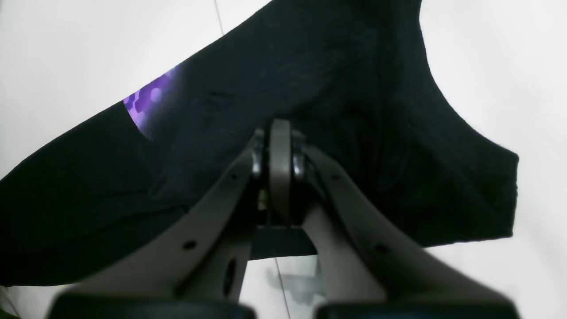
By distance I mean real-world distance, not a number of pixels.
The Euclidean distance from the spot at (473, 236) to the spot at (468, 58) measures 115 millimeters.
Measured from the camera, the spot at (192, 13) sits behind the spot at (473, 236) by 50 millimeters.
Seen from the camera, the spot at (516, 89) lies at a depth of 149 millimeters.
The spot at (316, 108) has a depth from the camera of 181 millimeters.
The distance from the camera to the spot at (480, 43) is 153 millimeters.
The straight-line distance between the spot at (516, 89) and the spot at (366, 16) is 106 millimeters.
